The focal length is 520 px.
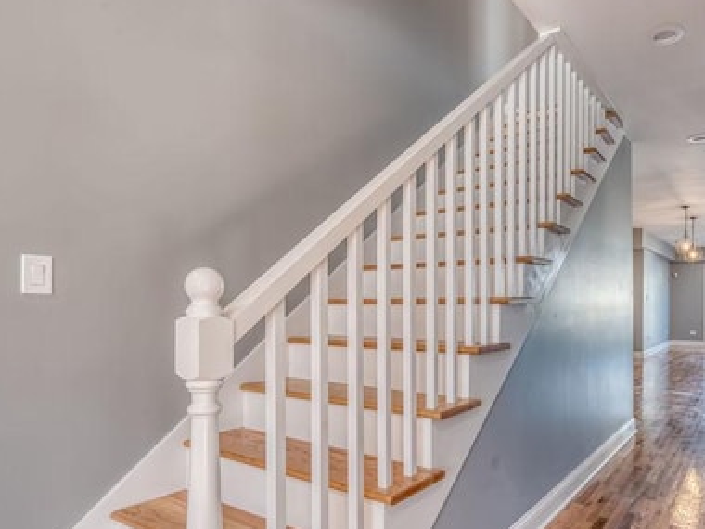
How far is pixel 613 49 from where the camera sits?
269cm

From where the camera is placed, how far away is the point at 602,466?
309 centimetres

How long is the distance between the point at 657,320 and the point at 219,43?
1204 centimetres

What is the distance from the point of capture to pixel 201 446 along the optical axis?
41.4 inches

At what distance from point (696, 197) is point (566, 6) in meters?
4.72

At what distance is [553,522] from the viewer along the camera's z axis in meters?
2.40

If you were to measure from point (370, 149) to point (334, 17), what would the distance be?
2.07ft

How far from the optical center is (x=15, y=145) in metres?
1.76

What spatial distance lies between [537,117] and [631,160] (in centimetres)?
221

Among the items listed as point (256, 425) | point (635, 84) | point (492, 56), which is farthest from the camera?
point (492, 56)

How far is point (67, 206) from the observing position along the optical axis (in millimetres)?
1836

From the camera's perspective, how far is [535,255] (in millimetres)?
2284

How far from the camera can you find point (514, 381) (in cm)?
213

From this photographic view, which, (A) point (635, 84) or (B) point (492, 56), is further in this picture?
(B) point (492, 56)

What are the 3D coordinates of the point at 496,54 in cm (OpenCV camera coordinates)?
(111, -157, 392)

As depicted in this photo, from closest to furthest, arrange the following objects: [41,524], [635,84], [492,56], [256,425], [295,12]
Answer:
[41,524] → [256,425] → [295,12] → [635,84] → [492,56]

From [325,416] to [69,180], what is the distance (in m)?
1.17

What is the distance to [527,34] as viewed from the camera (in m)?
4.26

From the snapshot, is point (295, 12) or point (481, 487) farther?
point (295, 12)

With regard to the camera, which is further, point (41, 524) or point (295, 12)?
point (295, 12)

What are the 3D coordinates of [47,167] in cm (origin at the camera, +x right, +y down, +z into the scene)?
(-91, -28, 181)

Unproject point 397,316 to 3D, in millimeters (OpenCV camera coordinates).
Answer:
(211, 232, 2253)

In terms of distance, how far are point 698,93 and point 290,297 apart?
278 cm
